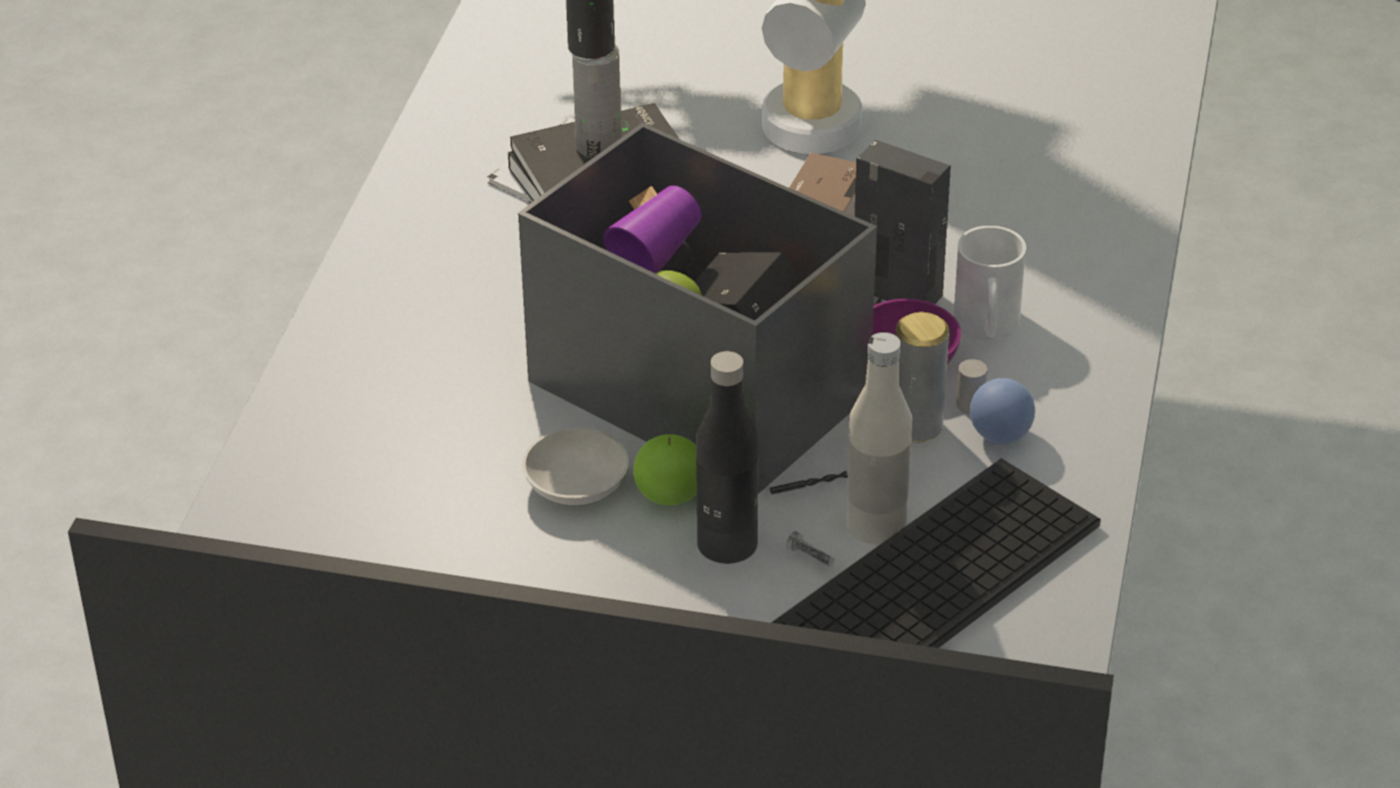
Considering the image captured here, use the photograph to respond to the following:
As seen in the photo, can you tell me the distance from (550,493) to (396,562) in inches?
6.55

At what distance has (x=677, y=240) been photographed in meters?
2.915

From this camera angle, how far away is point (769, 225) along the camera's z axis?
2.972 meters

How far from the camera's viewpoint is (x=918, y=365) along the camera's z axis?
9.490ft

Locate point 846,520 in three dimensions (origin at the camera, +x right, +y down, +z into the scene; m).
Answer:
(0.145, 0.126, 2.867)

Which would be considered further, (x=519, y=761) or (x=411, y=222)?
(x=411, y=222)

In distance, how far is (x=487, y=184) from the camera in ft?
10.877

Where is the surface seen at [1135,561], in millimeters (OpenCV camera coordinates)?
(617, 237, 4093)

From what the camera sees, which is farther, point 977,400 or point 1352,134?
point 1352,134

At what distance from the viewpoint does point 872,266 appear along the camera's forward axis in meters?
2.907

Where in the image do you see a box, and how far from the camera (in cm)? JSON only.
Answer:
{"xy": [905, 219], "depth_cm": 305.9}

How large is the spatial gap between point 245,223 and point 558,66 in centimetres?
135.8

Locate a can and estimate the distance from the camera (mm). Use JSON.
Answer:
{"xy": [597, 103], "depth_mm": 3209}

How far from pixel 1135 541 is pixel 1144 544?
14 mm

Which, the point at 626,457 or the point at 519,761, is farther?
the point at 626,457

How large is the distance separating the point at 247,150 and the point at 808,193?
6.342 ft

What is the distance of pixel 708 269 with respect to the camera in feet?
9.695

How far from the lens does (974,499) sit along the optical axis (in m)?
2.871

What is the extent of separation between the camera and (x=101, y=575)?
104.10 inches
